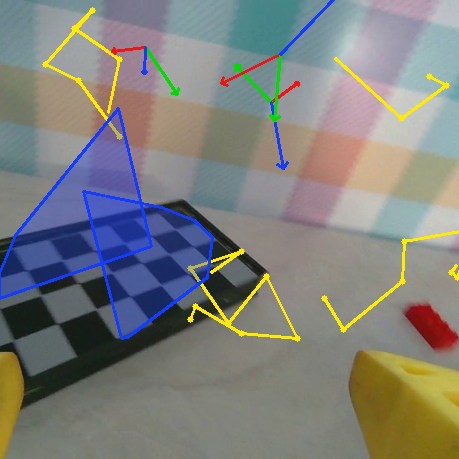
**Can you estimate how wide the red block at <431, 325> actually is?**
About 3.7 cm.

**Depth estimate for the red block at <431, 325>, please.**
About 49.4 cm.

